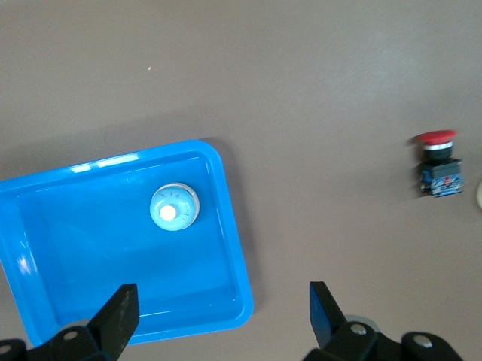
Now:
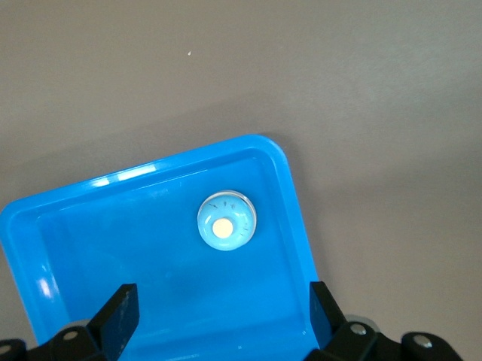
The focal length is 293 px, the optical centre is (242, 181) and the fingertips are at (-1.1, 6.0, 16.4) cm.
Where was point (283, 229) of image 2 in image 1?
[219, 216]
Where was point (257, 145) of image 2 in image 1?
[199, 149]
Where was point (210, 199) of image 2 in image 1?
[161, 189]
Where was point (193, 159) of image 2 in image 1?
[149, 157]
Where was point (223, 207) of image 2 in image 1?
[169, 196]
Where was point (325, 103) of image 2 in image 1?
[257, 117]
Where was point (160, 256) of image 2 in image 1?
[119, 233]
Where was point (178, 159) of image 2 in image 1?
[136, 155]
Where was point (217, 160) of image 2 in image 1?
[167, 158]
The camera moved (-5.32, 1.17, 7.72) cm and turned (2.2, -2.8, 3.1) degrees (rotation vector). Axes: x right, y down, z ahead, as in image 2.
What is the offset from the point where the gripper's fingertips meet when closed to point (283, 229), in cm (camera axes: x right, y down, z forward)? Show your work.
Same point in image 1: (219, 216)
Lens distortion: small
Without the rotation = (219, 216) rotated by (-2.2, 2.8, -3.1) degrees = (236, 228)
Shift in x = 236 − 283 = -47 px
Pixels from centre = 236 − 242 = -6 px
Depth = (focal length × move right − pixels from centre × move ahead) ÷ shift = (293 × (-5.32) − (-6) × 7.72) ÷ (-47) = (-1558.76 − (-46.32)) ÷ (-47) = -1512.44 ÷ (-47) = 32.2 cm
Right of the camera = (x − centre x) × depth ÷ focal length = (283 − 242) × 32.2 ÷ 293 = 4.5 cm
Down from the camera = (y − centre y) × depth ÷ focal length = (229 − 181) × 32.2 ÷ 293 = 5.3 cm
Offset = (right, down, depth) − fingertips = (4.5, 5.3, 32.2) − (-1.1, 6.0, 16.4) = (5.6, -0.7, 15.8) cm
Between the fingers? no
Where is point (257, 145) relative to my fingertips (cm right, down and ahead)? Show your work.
Same point in image 1: (199, 149)
Lens distortion: small
Without the rotation = (199, 149) rotated by (-2.2, 2.8, -3.1) degrees = (212, 162)
Shift in x = 212 − 257 = -45 px
Pixels from centre = 212 − 242 = -30 px
Depth = (focal length × move right − pixels from centre × move ahead) ÷ shift = (293 × (-5.32) − (-30) × 7.72) ÷ (-45) = (-1558.76 − (-231.6)) ÷ (-45) = -1327.16 ÷ (-45) = 29.5 cm
Right of the camera = (x − centre x) × depth ÷ focal length = (257 − 242) × 29.5 ÷ 293 = 1.5 cm
Down from the camera = (y − centre y) × depth ÷ focal length = (145 − 181) × 29.5 ÷ 293 = -3.6 cm
Offset = (right, down, depth) − fingertips = (1.5, -3.6, 29.5) − (-1.1, 6.0, 16.4) = (2.6, -9.6, 13.1) cm
Between the fingers? no
